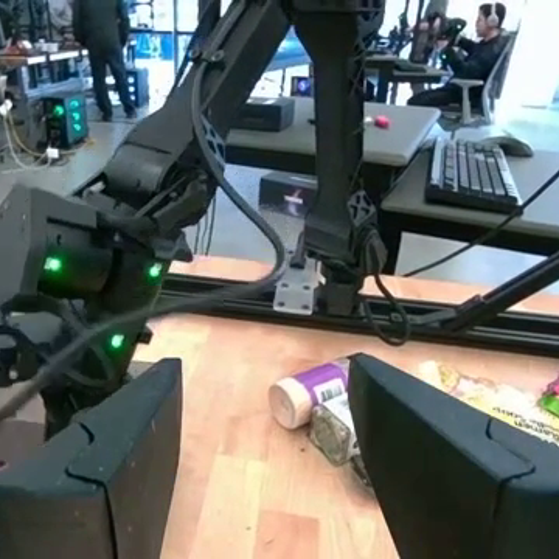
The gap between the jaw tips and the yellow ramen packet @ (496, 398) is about 43.2cm.
